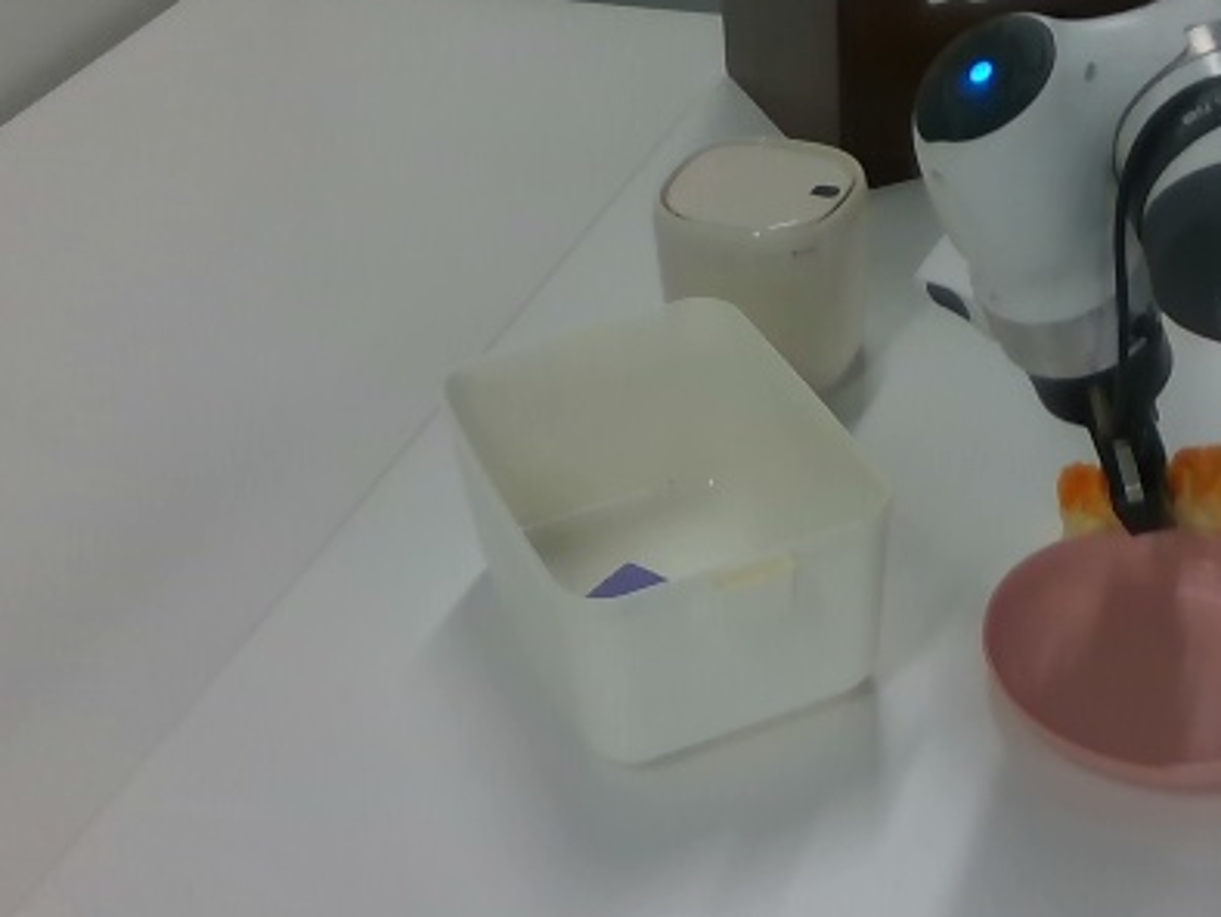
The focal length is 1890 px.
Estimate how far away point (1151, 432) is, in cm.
101.8
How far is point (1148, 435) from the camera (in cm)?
102.0
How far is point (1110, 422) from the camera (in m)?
0.982
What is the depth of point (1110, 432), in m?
0.988
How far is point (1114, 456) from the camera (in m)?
1.004
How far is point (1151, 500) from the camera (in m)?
0.995
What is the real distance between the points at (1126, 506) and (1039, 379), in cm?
8.8
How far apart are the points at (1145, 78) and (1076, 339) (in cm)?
13.8
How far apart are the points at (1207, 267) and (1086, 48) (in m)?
0.117
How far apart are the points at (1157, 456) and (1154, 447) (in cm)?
0.9
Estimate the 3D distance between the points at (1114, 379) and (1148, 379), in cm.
2.4
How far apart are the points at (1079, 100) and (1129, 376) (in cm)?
18.0
